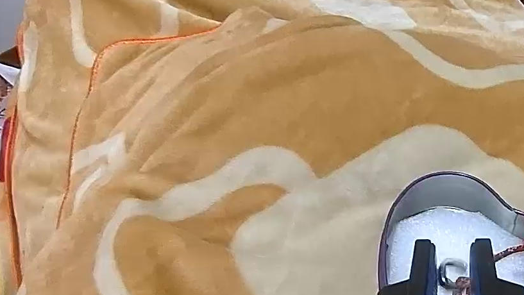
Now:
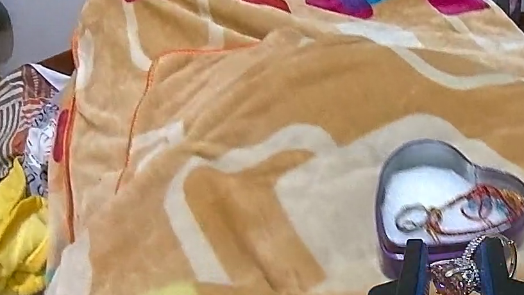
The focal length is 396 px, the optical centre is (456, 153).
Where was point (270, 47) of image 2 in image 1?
[229, 33]
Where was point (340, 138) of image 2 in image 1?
[320, 165]
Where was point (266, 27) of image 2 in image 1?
[229, 7]
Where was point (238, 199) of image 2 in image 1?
[185, 267]
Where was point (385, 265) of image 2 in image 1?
out of view
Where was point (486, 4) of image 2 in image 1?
out of view
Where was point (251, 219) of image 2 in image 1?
out of view
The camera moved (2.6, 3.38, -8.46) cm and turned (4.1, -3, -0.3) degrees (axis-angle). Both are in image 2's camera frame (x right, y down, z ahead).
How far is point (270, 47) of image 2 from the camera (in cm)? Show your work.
In image 1: (229, 33)
Lens distortion: too large to triangulate
Estimated depth ≈ 39.2 cm
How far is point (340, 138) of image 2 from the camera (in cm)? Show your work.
In image 1: (320, 165)
Lens distortion: too large to triangulate
Estimated depth ≈ 30.0 cm
